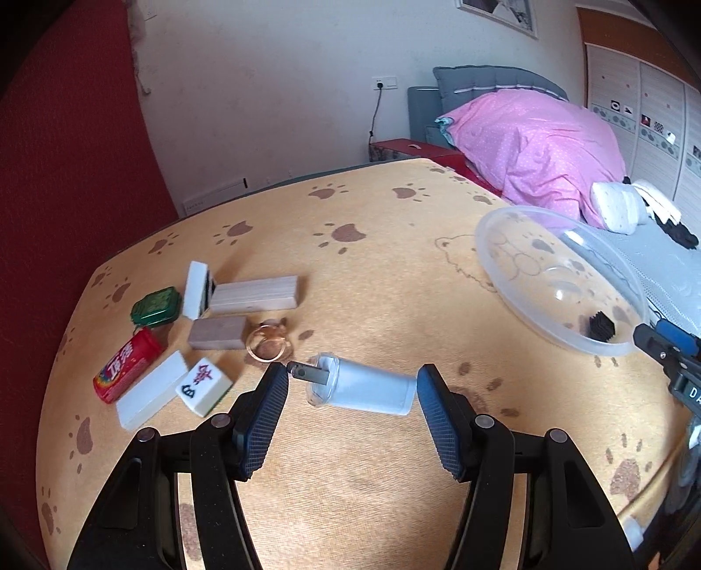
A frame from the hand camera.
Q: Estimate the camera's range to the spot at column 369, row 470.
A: Its depth is about 14.1 centimeters.
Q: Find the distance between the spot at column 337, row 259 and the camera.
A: About 28.6 centimeters from the camera.
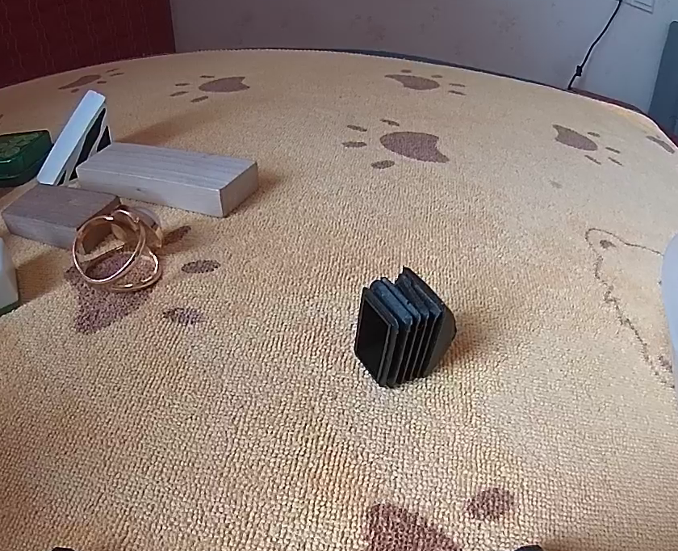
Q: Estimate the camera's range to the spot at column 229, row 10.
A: Its depth is about 136.9 centimeters.
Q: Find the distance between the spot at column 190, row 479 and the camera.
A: About 11.4 centimeters from the camera.
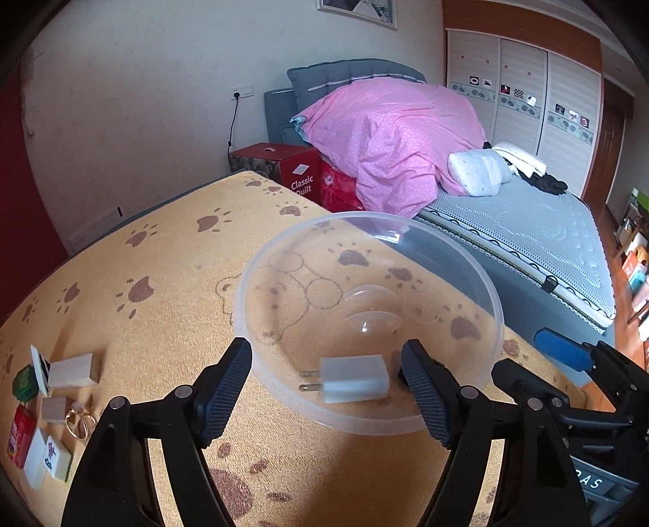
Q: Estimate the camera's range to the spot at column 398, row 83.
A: Its depth is about 116.4 centimeters.
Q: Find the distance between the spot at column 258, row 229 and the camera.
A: About 31.5 centimeters from the camera.
